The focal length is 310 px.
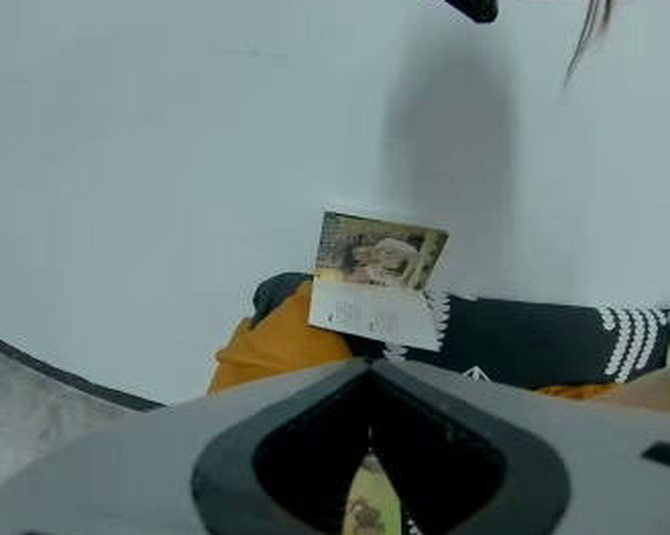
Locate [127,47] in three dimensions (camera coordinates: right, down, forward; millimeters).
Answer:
(-349, -336, 370)

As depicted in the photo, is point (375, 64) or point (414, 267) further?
point (414, 267)

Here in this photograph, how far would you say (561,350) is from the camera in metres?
0.58

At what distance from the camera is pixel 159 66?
1.272ft

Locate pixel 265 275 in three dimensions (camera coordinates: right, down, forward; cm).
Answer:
(-13.1, 1.7, 58.3)

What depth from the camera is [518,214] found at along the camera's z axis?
19.89 inches

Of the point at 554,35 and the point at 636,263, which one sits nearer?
the point at 554,35

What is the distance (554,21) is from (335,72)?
14.92 inches

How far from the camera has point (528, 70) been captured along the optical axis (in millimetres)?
369

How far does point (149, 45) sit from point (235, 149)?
8.81 inches

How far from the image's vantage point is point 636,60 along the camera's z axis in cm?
32.9

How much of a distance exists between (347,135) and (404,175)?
0.378ft

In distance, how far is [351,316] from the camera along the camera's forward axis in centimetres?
48.9

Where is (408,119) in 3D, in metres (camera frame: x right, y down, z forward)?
(0.112, -0.227, 0.425)

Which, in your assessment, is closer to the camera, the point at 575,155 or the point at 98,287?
the point at 575,155

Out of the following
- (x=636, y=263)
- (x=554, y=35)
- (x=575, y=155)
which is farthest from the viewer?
(x=636, y=263)

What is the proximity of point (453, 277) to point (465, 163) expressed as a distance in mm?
227

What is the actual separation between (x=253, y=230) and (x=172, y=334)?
34.9 centimetres

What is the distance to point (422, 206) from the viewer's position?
500 millimetres

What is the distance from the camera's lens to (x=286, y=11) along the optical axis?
13.59 inches

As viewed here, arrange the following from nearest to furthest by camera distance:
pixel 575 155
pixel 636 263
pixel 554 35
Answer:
pixel 554 35 → pixel 575 155 → pixel 636 263

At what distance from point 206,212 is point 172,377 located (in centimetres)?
49.5

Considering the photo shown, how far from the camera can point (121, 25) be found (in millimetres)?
349
